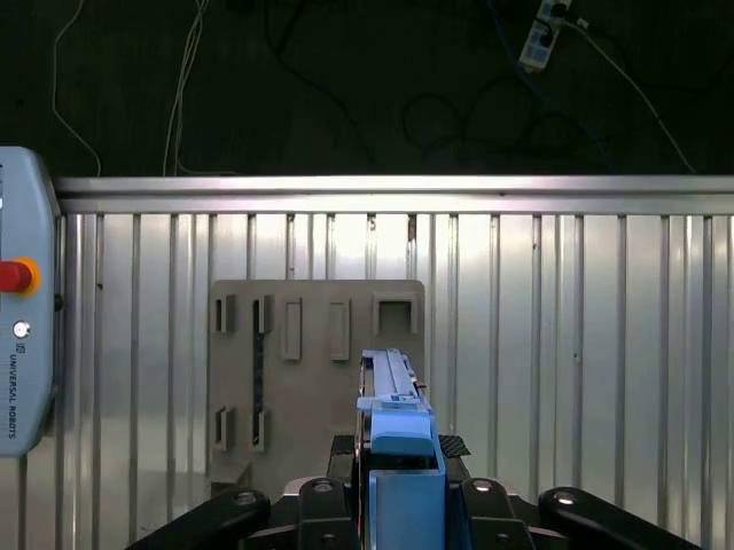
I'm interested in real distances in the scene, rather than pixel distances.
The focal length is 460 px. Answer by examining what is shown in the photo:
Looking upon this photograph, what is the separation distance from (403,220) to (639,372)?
0.269m

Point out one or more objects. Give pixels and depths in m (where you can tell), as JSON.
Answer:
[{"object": "fixture plate", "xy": [315, 367], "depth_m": 0.440}, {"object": "red button", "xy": [14, 276]}]

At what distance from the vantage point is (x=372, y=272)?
451mm

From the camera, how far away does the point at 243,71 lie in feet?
4.342

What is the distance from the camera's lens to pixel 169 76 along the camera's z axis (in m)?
1.345

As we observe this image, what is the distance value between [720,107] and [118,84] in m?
1.731

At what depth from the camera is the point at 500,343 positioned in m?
0.439

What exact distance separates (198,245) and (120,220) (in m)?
0.088

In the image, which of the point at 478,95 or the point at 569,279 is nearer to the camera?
the point at 569,279

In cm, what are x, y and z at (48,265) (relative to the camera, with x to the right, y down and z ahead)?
(-30.0, -1.6, 42.6)

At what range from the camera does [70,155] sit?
1.367 meters

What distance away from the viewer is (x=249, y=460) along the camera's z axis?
1.455 ft

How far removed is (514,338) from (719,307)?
0.641 ft

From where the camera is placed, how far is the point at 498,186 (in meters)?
0.439

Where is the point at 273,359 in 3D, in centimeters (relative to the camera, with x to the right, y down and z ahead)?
(-8.9, 7.6, 44.4)

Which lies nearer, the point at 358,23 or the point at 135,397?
the point at 135,397

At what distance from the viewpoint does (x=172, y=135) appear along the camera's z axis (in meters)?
1.340

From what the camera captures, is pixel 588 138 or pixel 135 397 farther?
pixel 588 138
